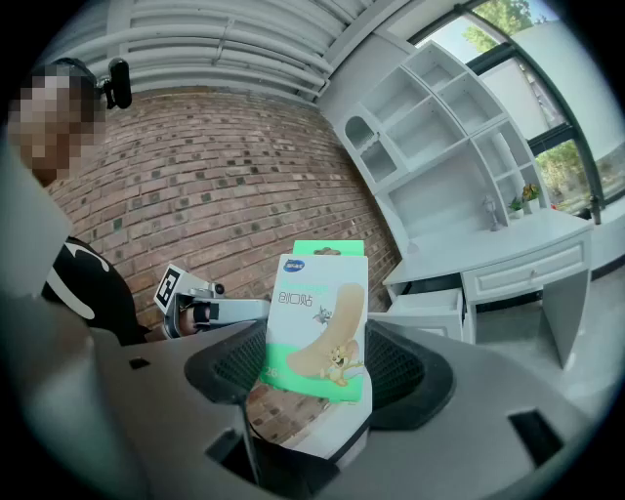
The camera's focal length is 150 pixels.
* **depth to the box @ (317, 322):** 9 centimeters
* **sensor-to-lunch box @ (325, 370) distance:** not in view
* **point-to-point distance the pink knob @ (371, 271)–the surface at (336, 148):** not in frame
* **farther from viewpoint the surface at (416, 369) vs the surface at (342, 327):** the surface at (342, 327)
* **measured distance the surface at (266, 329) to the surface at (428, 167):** 121 centimeters
